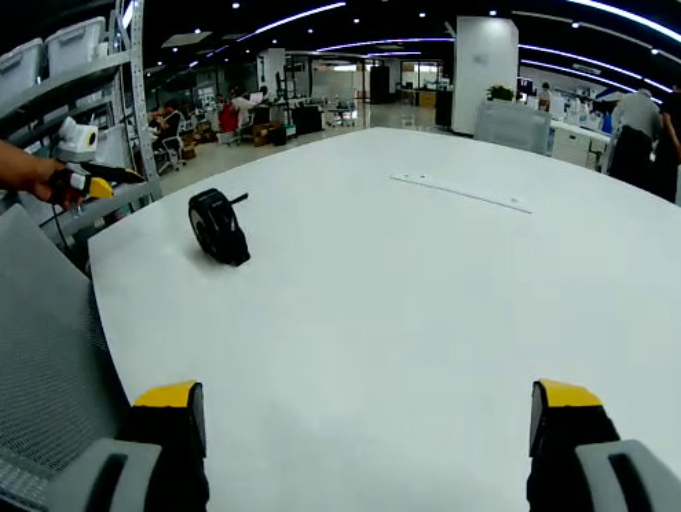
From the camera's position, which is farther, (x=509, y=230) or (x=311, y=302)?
(x=509, y=230)

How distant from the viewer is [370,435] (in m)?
0.17

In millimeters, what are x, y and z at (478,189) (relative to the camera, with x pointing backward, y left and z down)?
(-519, -270, -133)

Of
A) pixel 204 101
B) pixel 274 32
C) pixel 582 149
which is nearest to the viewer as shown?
pixel 582 149

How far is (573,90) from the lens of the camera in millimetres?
4076

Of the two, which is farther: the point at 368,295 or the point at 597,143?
the point at 597,143

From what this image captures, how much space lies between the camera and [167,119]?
12.557 ft

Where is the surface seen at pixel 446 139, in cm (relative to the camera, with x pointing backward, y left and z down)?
(-94.3, -37.7, -42.3)

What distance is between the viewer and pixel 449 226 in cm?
40.1

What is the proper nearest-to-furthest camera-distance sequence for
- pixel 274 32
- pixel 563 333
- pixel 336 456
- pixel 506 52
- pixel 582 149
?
pixel 336 456 → pixel 563 333 → pixel 582 149 → pixel 506 52 → pixel 274 32

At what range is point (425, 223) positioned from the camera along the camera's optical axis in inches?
16.22

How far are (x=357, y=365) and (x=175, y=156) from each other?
15.917 feet

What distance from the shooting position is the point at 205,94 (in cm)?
528.1

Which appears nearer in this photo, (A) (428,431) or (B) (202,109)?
(A) (428,431)

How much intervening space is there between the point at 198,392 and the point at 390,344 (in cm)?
17.0

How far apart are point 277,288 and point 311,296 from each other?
42 millimetres

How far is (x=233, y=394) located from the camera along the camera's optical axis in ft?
0.66

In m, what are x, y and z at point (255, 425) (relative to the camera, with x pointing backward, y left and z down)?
(-0.179, 0.065, 0.122)

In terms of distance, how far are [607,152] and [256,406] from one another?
3.35m

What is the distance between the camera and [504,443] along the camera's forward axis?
0.475 ft

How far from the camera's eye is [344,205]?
480 millimetres

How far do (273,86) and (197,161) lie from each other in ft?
8.43

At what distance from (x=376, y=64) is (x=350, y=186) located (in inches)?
247.73
